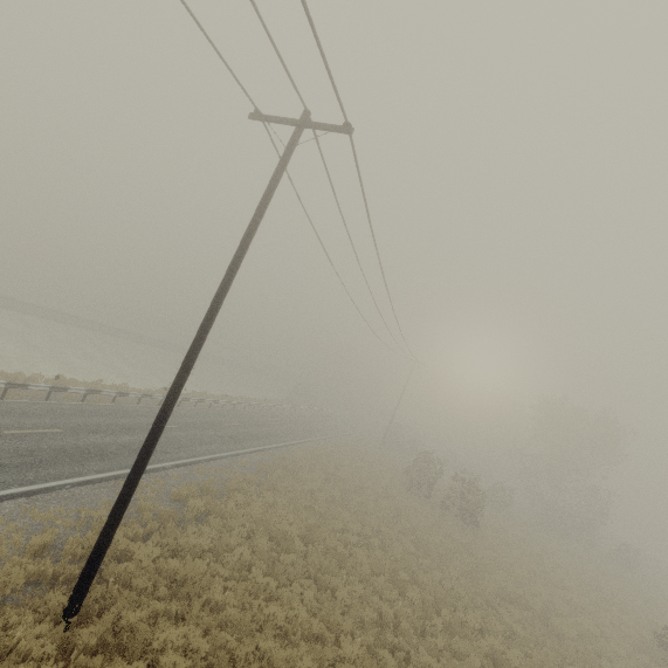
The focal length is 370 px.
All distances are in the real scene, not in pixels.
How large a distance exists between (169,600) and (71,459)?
7.61 meters

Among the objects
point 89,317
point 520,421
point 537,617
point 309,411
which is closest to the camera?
point 537,617

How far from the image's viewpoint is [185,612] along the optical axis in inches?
354

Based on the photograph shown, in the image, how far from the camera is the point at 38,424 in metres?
15.7

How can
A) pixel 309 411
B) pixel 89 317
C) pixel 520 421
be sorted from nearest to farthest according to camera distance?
1. pixel 309 411
2. pixel 520 421
3. pixel 89 317

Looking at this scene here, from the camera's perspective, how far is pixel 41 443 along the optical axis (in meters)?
14.2

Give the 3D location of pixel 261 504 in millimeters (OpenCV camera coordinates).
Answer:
(-3152, 7474, 16765)

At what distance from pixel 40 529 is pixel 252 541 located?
6.55 m

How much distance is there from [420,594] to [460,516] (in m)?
15.5

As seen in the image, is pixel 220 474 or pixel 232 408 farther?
pixel 232 408

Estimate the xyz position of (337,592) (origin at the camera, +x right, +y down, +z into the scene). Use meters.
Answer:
(0.13, 8.08, 12.03)

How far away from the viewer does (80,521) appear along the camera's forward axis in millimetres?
11199

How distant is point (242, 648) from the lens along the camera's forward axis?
27.4 feet

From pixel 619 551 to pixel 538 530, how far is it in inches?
276

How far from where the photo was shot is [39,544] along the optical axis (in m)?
9.28

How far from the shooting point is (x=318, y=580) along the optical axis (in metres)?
12.7

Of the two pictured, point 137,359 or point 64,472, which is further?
point 137,359

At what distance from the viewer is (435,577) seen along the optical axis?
53.4 feet

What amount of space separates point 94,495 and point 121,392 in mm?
11266

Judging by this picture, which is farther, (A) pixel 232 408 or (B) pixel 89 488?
(A) pixel 232 408
